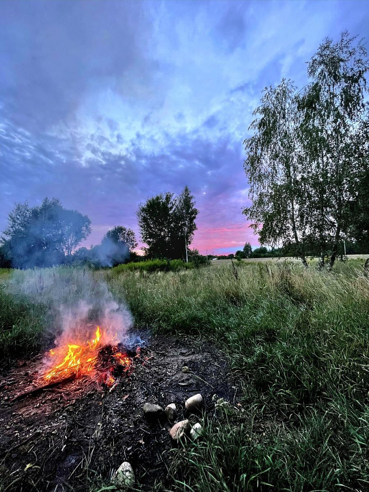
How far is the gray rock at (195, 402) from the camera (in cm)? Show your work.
Endpoints: (184, 402), (203, 402)
True size: about 16.5 cm
Size in the image = 203 - 184 = 19 px
Focal length: about 190 px
Depth = focal length * true size / size in the image = 190 * 16.5 / 19 = 165.0 cm
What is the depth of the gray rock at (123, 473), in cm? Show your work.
Endpoints: (125, 461), (125, 485)
True size: about 13.9 cm
Size in the image = 485 - 461 = 24 px
Depth = focal length * true size / size in the image = 190 * 13.9 / 24 = 110.0 cm
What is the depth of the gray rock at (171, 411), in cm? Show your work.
Endpoints: (170, 403), (170, 421)
True size: about 15.7 cm
Size in the image = 421 - 403 = 18 px
Depth = focal length * true size / size in the image = 190 * 15.7 / 18 = 165.7 cm
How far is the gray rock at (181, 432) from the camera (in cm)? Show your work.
Endpoints: (169, 437), (190, 423)
True size: about 18.8 cm
Size in the image = sqrt((190 - 169)^2 + (437 - 423)^2) = 25 px
Depth = focal length * true size / size in the image = 190 * 18.8 / 25 = 142.9 cm
